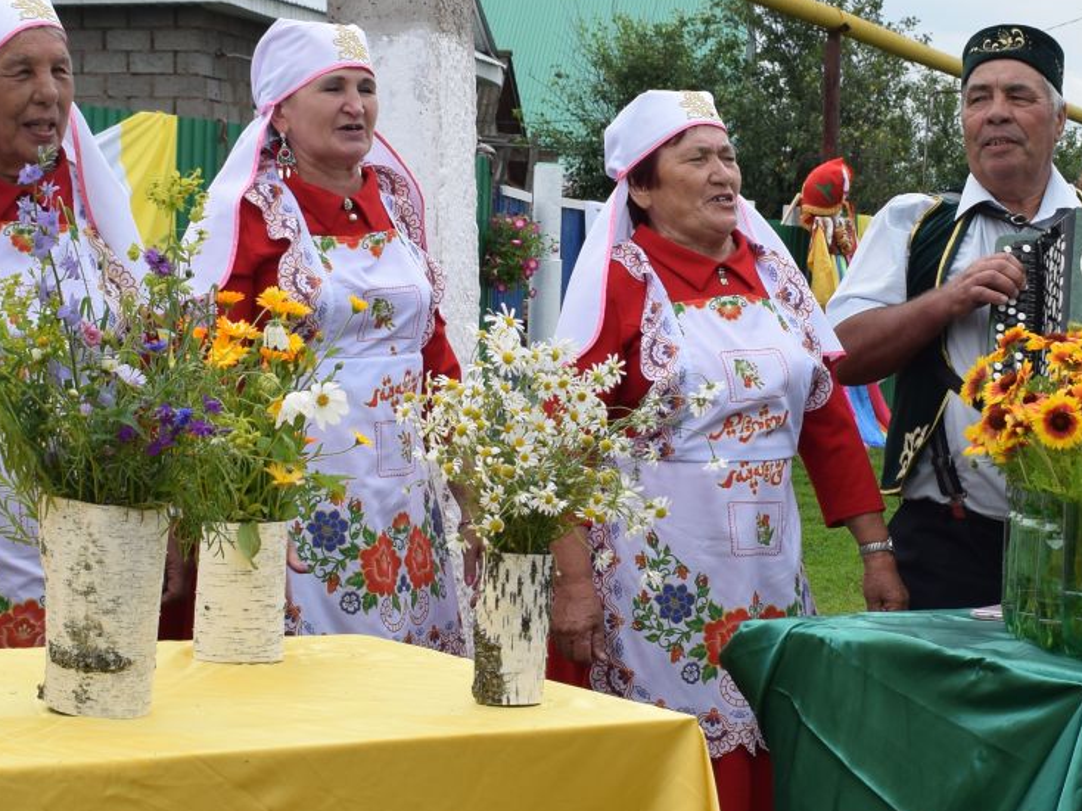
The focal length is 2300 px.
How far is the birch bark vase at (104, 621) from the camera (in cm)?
289.5
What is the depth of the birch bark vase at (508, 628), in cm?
317.8
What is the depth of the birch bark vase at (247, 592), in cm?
338.9
